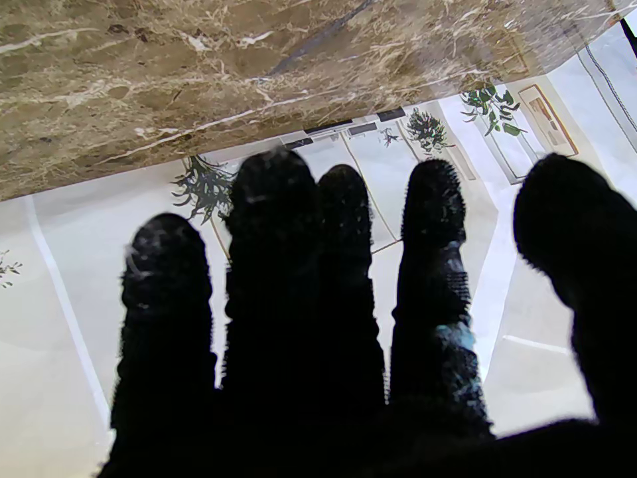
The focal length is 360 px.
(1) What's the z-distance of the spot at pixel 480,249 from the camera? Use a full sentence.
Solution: Looking through the camera, the spot at pixel 480,249 is about 23.9 inches away.
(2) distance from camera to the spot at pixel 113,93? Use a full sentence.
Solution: The spot at pixel 113,93 lies at roughly 12.2 inches from the camera.
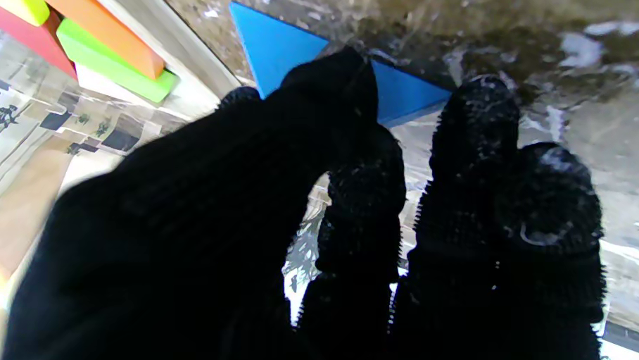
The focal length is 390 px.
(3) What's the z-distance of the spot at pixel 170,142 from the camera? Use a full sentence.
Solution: Looking through the camera, the spot at pixel 170,142 is about 2.5 inches away.
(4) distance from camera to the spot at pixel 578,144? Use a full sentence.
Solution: The spot at pixel 578,144 lies at roughly 3.8 inches from the camera.
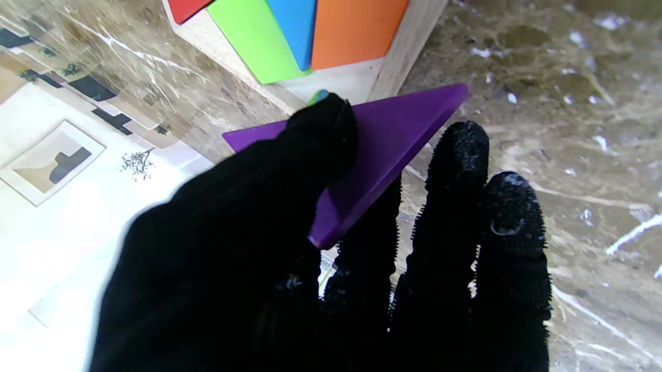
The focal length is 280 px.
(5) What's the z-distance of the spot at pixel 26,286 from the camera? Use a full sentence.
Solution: Looking through the camera, the spot at pixel 26,286 is about 12.9 inches away.
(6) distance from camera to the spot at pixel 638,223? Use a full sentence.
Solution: The spot at pixel 638,223 lies at roughly 4.7 inches from the camera.
